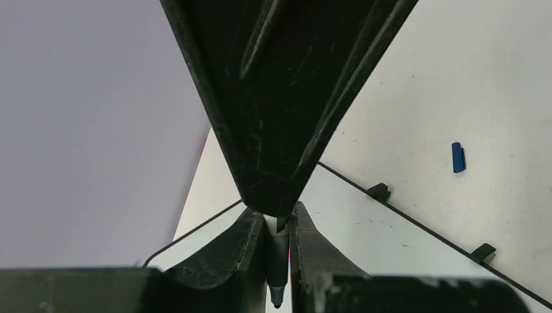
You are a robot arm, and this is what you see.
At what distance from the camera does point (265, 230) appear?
about 11.6 cm
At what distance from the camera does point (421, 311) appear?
about 3.0 cm
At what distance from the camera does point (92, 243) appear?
about 62.7 cm
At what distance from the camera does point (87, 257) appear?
about 61.9 cm
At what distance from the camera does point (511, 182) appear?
about 39.5 cm
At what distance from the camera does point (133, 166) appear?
about 69.8 cm
